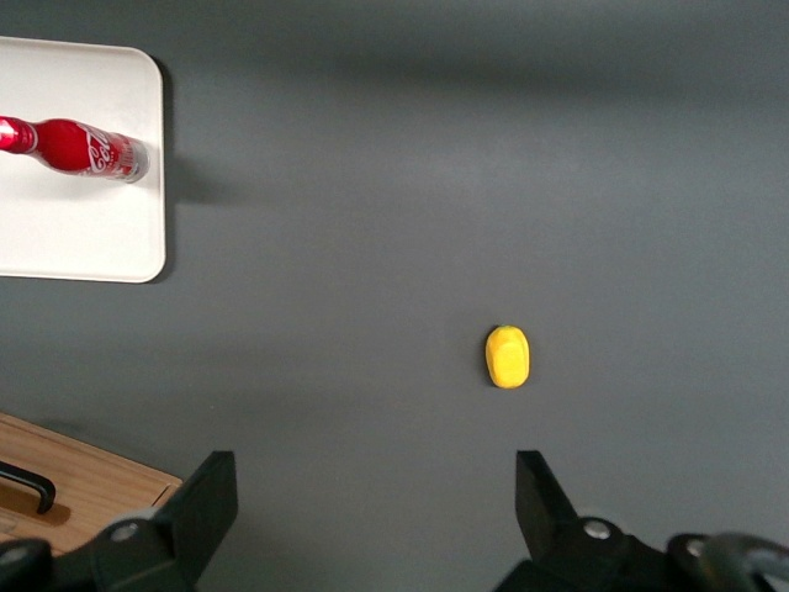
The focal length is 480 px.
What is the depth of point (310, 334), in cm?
60.1
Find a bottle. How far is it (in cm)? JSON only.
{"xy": [75, 148], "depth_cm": 43.2}
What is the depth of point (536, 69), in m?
0.56
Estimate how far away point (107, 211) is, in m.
0.56
